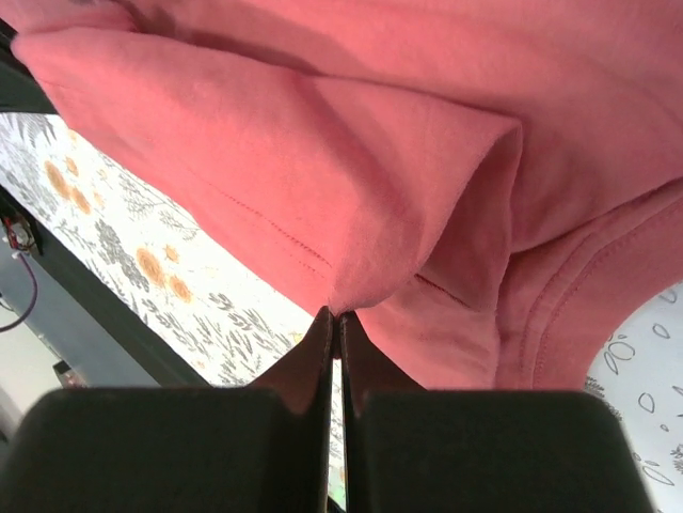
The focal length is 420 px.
[request] In this image, which is closer: point (378,94) or point (435,374)?
[reply] Point (378,94), by the look of it.
[request] Okay, point (381,267) versus point (85,221): which one's closer to the camera?
[reply] Pretty sure it's point (381,267).
[request] What distance separates point (558,282) from point (422,333)?
[reply] About 6.1 cm, straight-line.
[request] Estimate, in the real 3D scene, the distance from point (85,221) to point (378,94).
[reply] It comes to 38.9 cm.
[request] Depth estimate for point (156,378), please.
[reply] That's 54.1 cm.
[request] Work out whether point (422,333) or point (558,282) is the more distant one.
[reply] Point (422,333) is more distant.
